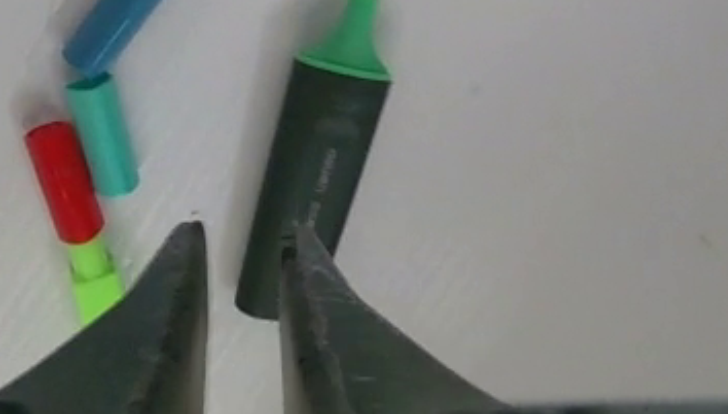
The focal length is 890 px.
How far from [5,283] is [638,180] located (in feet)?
0.636

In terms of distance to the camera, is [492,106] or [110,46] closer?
[110,46]

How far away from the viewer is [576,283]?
29.7 cm

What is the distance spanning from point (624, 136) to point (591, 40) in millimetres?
35

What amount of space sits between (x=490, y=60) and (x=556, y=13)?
24 millimetres

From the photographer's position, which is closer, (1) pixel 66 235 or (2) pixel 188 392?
(2) pixel 188 392

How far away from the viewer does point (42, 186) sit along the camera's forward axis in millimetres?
218

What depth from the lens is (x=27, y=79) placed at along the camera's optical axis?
0.696 ft

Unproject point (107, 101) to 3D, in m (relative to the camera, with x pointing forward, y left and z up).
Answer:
(0.213, 0.064, 0.026)

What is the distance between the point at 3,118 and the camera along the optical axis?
0.214 metres

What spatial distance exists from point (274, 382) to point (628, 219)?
0.124 meters

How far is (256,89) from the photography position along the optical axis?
23.5 cm

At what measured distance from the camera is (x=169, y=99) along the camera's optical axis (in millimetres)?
227

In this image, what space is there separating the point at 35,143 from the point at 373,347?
0.488 ft

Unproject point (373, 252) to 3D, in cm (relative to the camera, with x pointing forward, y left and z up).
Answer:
(26.6, -0.2, -1.3)

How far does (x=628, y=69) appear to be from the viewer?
275 millimetres

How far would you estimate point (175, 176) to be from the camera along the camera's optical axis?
0.236m

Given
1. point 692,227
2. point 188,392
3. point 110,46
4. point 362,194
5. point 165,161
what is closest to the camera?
point 188,392

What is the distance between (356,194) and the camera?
0.247m

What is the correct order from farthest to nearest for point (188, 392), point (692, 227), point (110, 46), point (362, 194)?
1. point (692, 227)
2. point (362, 194)
3. point (110, 46)
4. point (188, 392)

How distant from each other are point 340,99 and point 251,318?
72 mm

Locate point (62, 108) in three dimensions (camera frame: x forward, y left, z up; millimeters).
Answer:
(218, 77, 25)

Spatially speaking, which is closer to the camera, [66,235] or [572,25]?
[66,235]
